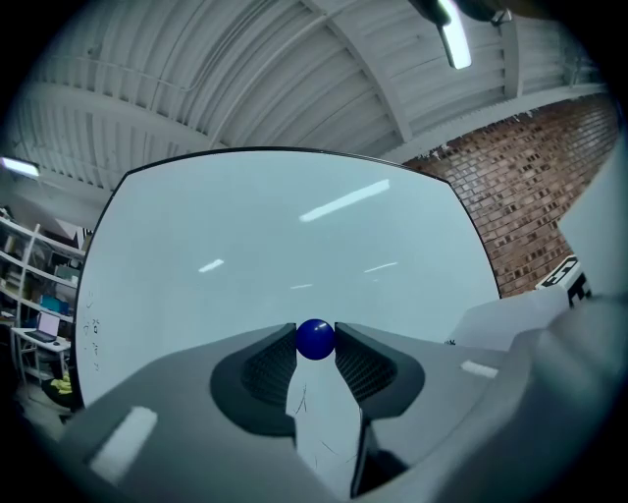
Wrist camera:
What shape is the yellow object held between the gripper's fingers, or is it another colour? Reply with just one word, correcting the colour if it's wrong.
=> Blue
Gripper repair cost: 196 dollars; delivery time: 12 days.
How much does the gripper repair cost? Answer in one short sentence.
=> The gripper repair costs 196 dollars.
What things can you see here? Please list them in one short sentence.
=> I can see a blue ball, gripper fingers, a whiteboard, a brick wall, ceiling lights, shelves and a laptop.
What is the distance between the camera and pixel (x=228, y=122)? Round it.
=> 114 cm.
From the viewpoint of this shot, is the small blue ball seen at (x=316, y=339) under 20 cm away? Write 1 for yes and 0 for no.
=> 1
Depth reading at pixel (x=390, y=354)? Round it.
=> 6 cm.
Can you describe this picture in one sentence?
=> A wide-angle view from a gripper shows its dark jaws in front of a big whiteboard, in a room with a ribbed ceiling.
